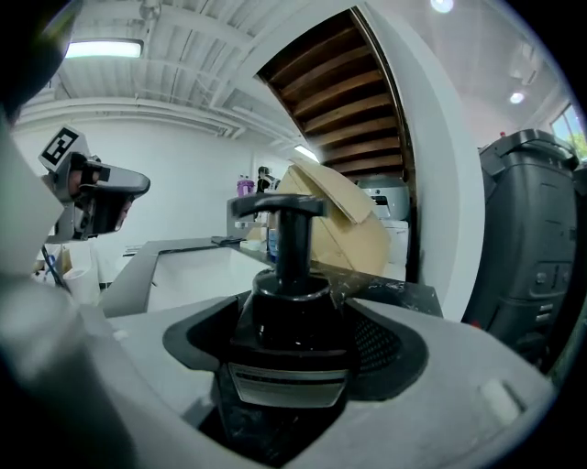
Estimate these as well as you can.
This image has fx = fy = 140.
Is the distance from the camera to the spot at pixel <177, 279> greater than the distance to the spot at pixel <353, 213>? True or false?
true
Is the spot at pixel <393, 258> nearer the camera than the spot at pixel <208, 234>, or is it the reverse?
spot at pixel <393, 258>
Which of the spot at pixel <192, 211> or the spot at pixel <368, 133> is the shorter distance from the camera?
spot at pixel <368, 133>
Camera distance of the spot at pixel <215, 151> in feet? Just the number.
7.0
